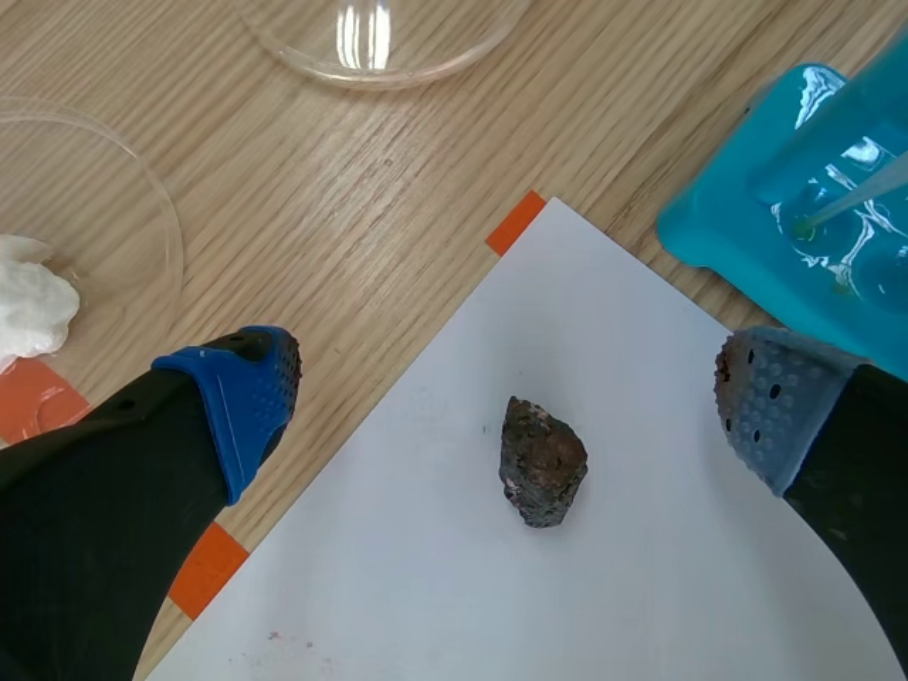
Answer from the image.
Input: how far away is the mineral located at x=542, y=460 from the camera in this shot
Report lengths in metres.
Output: 0.117 m
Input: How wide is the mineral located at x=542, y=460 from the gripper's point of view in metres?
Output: 0.019 m
